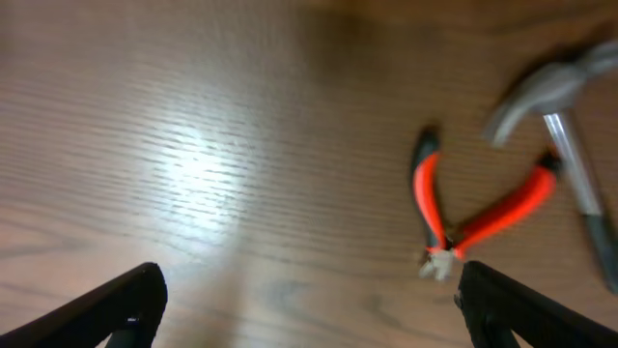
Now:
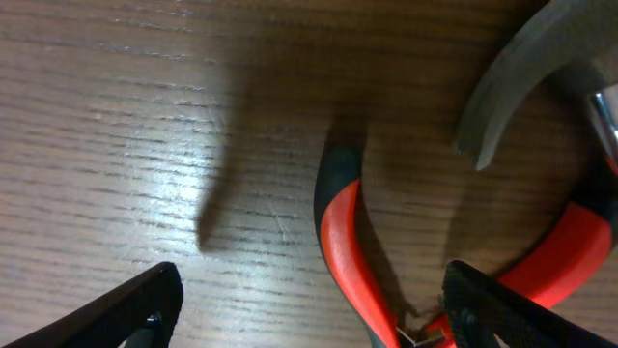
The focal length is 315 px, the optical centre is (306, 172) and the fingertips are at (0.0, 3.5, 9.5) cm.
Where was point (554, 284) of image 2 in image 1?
[527, 204]
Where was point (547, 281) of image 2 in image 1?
[522, 204]
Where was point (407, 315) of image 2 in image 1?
[446, 226]
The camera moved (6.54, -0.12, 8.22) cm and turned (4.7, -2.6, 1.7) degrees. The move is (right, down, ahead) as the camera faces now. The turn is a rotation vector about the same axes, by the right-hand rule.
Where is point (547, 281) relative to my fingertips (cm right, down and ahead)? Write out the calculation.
Same point in image 1: (522, 204)
Lens distortion: small
With the camera's turn undone = (522, 204) rotated by (-4.7, 2.6, -1.7) degrees = (548, 225)
Parallax in y = 225 - 281 = -56 px
Pixels from centre = 225 - 172 = 53 px
Depth = (focal length * move down - pixels from centre * move ahead) / parallax = (315 * (-0.12) - 53 * 8.22) / (-56) = (-37.8 - 435.66) / (-56) = -473.46 / (-56) = 8.5 cm
Right of the camera = (x - centre x) * depth / focal length = (547 - 306) * 8.5 / 315 = 6.5 cm
Down from the camera = (y - centre y) * depth / focal length = (281 - 172) * 8.5 / 315 = 2.9 cm
From the fingertips = (right, down, depth) - fingertips = (6.5, 2.9, 8.5) - (0.0, 3.5, 9.5) = (6.5, -0.6, -1.0) cm
If I closed now, would that point be between the fingertips? no
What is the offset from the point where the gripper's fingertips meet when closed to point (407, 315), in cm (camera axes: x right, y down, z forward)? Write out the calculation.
Same point in image 1: (446, 226)
Lens distortion: small
With the camera's turn undone = (446, 226) rotated by (-4.7, 2.6, -1.7) degrees = (468, 250)
Parallax in y = 250 - 315 = -65 px
Pixels from centre = 250 - 172 = 78 px
Depth = (focal length * move down - pixels from centre * move ahead) / parallax = (315 * (-0.12) - 78 * 8.22) / (-65) = (-37.8 - 641.16) / (-65) = -678.96 / (-65) = 10.4 cm
Right of the camera = (x - centre x) * depth / focal length = (407 - 306) * 10.4 / 315 = 3.3 cm
Down from the camera = (y - centre y) * depth / focal length = (315 - 172) * 10.4 / 315 = 4.7 cm
From the fingertips = (right, down, depth) - fingertips = (3.3, 4.7, 10.4) - (0.0, 3.5, 9.5) = (3.3, 1.2, 0.9) cm
If I closed now, would that point be between the fingertips? maybe
